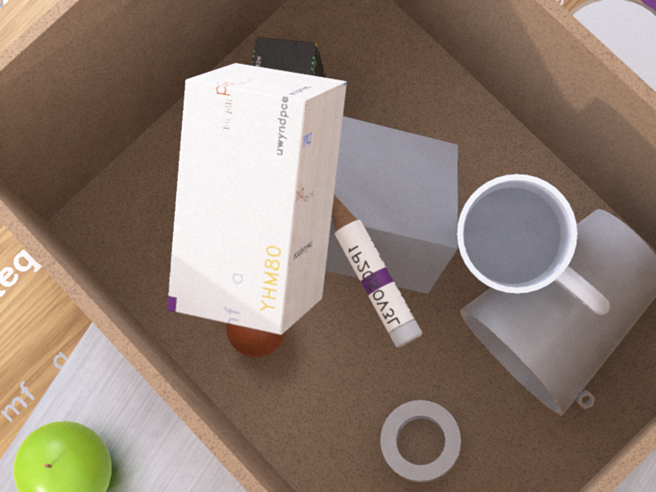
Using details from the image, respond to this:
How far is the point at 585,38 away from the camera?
76.8 cm

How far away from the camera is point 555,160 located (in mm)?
978

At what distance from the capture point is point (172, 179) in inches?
39.38

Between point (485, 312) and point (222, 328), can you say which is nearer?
point (485, 312)

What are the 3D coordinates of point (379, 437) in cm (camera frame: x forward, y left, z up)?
(94.8, -3.4, -12.7)

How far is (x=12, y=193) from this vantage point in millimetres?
926

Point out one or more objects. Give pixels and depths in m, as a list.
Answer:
- box (254, 195): 0.758 m

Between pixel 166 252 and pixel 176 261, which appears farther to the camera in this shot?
pixel 166 252

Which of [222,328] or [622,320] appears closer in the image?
[622,320]

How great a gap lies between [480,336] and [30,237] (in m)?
0.32

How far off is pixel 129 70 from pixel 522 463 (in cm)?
36.1

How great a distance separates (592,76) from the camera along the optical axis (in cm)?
79.5

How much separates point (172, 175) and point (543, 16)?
32.2 cm

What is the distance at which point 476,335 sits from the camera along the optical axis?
3.087 ft

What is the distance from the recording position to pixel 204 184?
2.510 ft

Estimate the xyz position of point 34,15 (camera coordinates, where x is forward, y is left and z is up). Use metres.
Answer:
(1.041, 0.214, 0.168)

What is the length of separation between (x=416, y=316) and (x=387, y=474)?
0.11m

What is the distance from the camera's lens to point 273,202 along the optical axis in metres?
0.76
